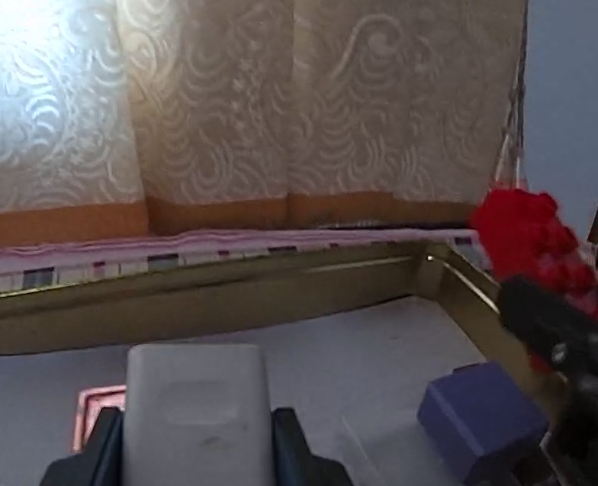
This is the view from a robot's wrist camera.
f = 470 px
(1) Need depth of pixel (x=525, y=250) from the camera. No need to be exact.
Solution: around 0.14 m
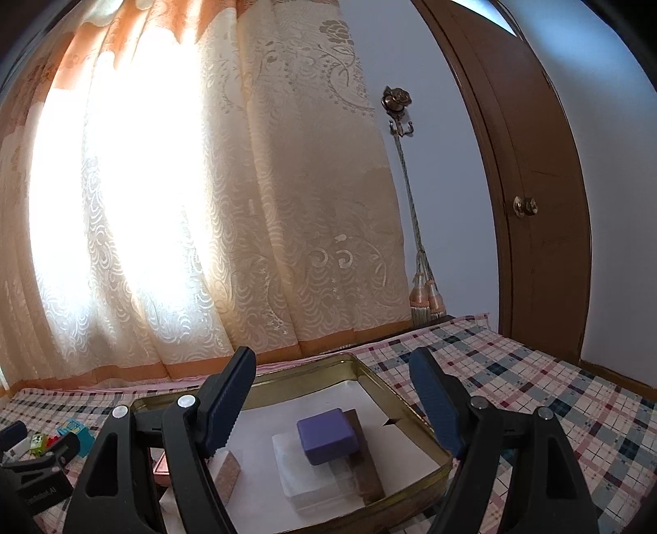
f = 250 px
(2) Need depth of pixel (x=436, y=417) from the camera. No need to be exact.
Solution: around 0.07 m
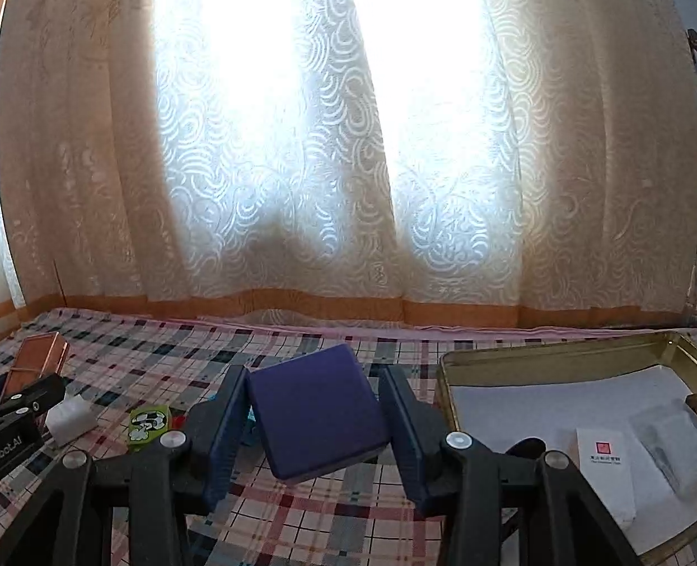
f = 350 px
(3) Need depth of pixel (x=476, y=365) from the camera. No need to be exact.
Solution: around 0.26 m
